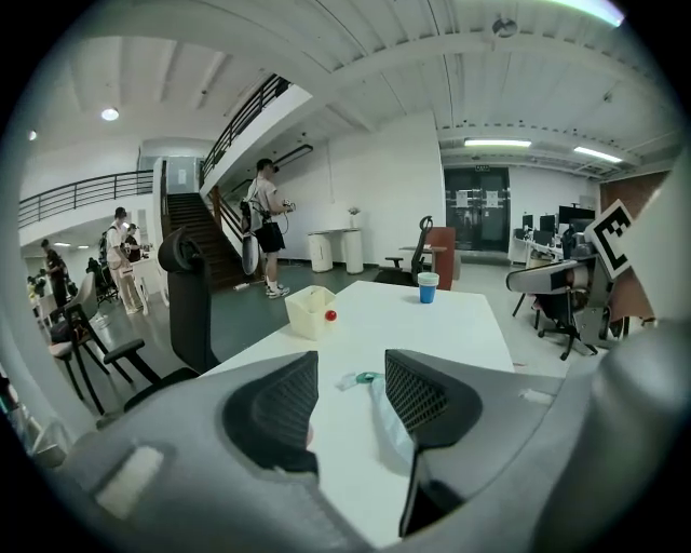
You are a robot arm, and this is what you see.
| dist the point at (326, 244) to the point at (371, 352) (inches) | 107 |
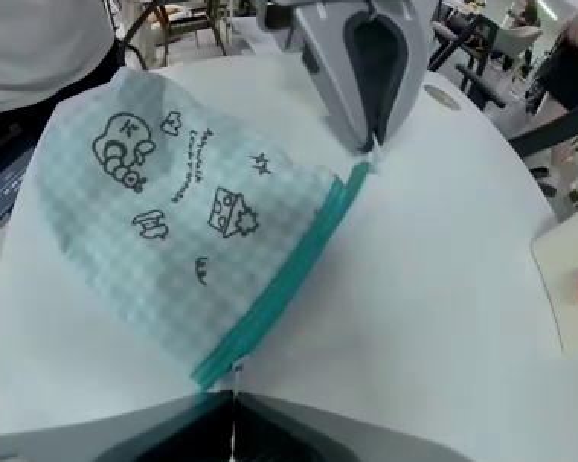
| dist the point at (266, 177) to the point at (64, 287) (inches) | 5 |
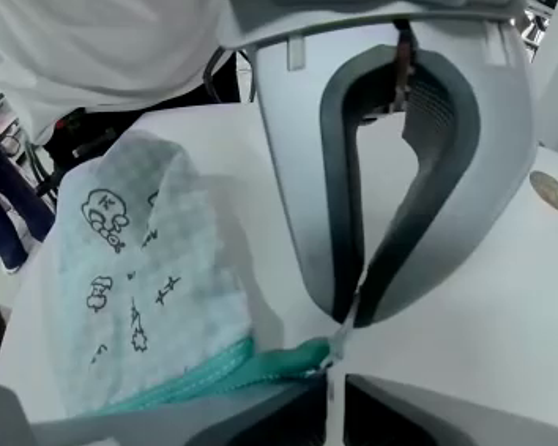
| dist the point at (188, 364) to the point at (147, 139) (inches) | 5 |
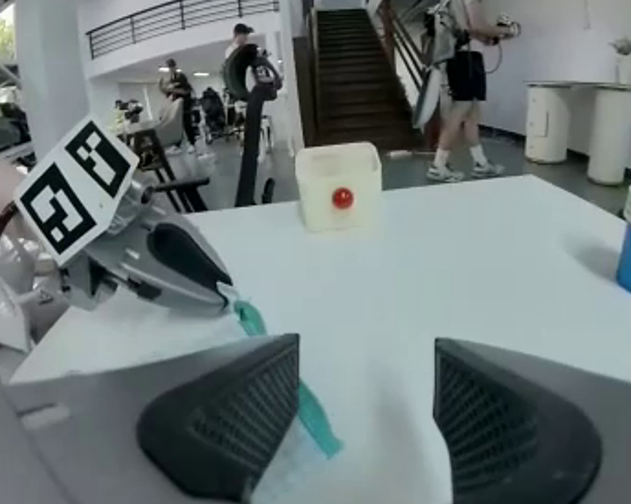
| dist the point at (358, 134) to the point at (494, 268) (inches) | 127 |
